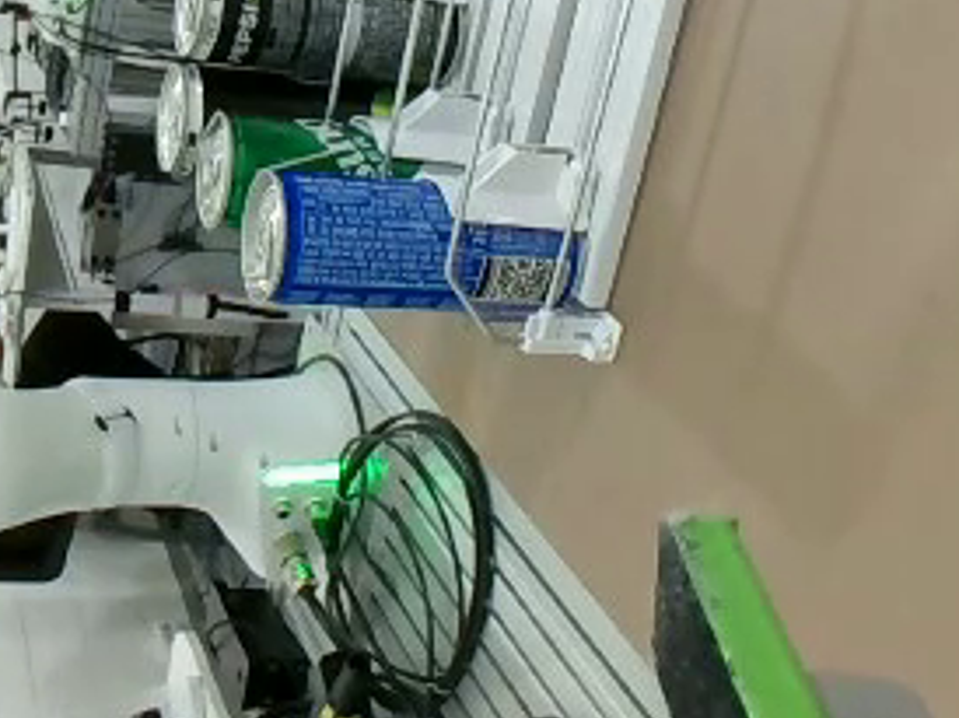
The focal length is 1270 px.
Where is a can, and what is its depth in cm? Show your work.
Pixel: (330, 236)
Edges: (242, 234), (581, 253)
Size in pixels = sqrt((581 - 242)**2 + (253 - 234)**2) = 340 px
Real size ~ 13.9 cm
Distance from the camera = focal length * real size / size in pixels = 1270 * 13.9 / 340 = 51.9 cm
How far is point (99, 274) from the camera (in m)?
3.475
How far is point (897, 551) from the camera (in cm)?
36.3
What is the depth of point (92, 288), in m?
3.160
